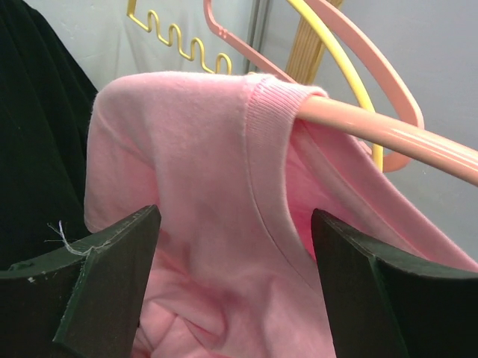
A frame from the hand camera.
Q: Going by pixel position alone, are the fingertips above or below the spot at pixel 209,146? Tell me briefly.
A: In the 2D image, the fingertips are below the spot at pixel 209,146.
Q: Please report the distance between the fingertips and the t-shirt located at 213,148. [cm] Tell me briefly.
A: 4.0 cm from the fingertips.
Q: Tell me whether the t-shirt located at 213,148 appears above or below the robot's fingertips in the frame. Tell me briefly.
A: In the frame, the t-shirt located at 213,148 is above the robot's fingertips.
